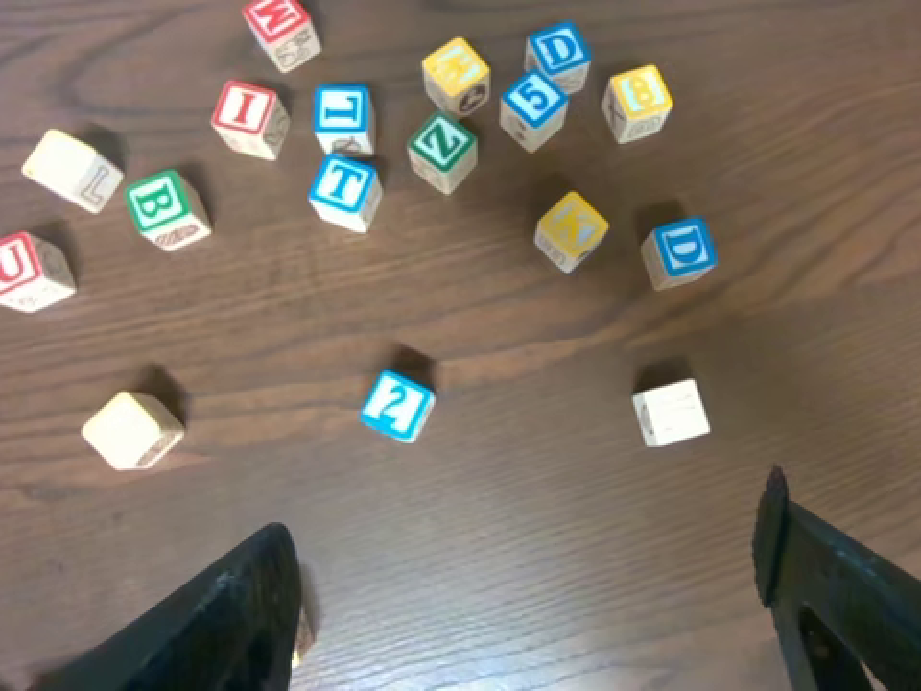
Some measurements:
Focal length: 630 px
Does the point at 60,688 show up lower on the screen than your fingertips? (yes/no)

yes

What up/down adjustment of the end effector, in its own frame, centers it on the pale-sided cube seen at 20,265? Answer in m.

down 0.029 m

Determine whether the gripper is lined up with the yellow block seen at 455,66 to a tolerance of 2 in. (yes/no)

no

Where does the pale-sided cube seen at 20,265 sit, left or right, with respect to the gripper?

left

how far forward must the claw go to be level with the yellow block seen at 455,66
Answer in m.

approx. 0.329 m

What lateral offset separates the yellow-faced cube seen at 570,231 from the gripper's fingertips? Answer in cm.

right 2.9 cm

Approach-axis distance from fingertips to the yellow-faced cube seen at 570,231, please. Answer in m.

approx. 0.274 m

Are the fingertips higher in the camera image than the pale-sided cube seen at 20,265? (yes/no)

no

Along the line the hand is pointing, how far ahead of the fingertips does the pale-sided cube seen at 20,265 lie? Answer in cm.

approx. 24.5 cm

